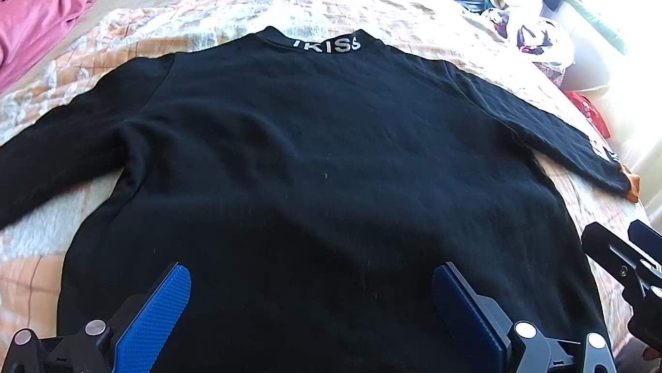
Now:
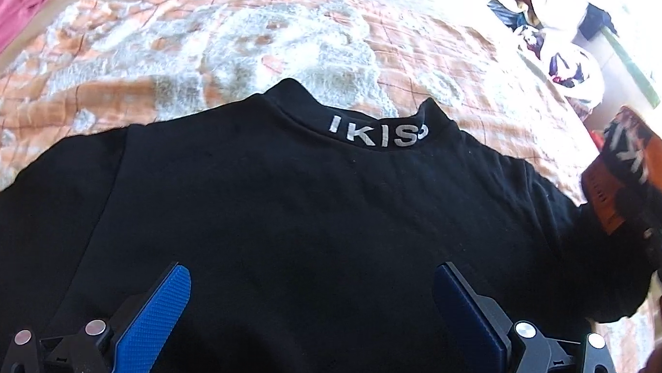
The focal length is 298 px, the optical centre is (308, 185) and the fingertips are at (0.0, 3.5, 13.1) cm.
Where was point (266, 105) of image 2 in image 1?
[256, 37]
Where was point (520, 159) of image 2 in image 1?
[441, 61]
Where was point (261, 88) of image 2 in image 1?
[253, 31]
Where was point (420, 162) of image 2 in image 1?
[355, 59]
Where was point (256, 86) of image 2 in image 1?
[250, 31]
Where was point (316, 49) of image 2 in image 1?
[287, 19]
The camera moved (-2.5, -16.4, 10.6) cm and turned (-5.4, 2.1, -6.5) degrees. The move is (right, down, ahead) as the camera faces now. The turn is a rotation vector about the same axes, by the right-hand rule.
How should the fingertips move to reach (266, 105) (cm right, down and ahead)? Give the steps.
Same point in image 1: (256, 37)
Lens distortion: too large to triangulate
Depth ≈ 20.8 cm
Right of the camera ≈ -3.1 cm
Down from the camera ≈ -5.7 cm
Offset = (right, down, depth) - fingertips = (-3.1, -5.7, 20.8) - (0.0, 3.5, 13.1) = (-3.1, -9.2, 7.7) cm
Between the fingers? no
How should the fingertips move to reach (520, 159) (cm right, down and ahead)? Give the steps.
Same point in image 1: (441, 61)
Lens distortion: too large to triangulate
Depth ≈ 25.5 cm
Right of the camera ≈ 22.2 cm
Down from the camera ≈ -2.6 cm
Offset = (right, down, depth) - fingertips = (22.2, -2.6, 25.5) - (0.0, 3.5, 13.1) = (22.2, -6.1, 12.4) cm
Between the fingers? no
